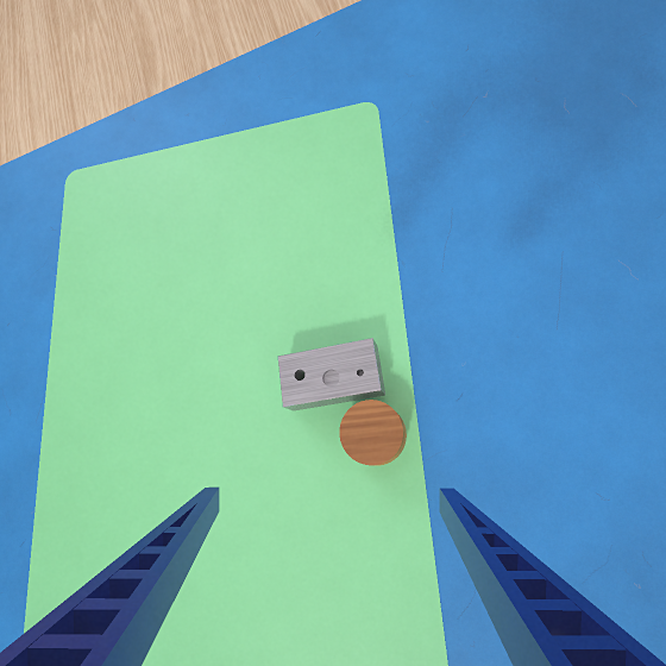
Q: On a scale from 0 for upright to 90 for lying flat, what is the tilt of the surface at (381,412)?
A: 90°
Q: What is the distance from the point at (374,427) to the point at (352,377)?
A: 3 centimeters
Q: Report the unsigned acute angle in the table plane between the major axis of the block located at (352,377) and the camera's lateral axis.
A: 8°
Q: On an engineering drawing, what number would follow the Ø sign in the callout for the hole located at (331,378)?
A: 1 centimeter
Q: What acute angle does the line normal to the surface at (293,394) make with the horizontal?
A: 90°
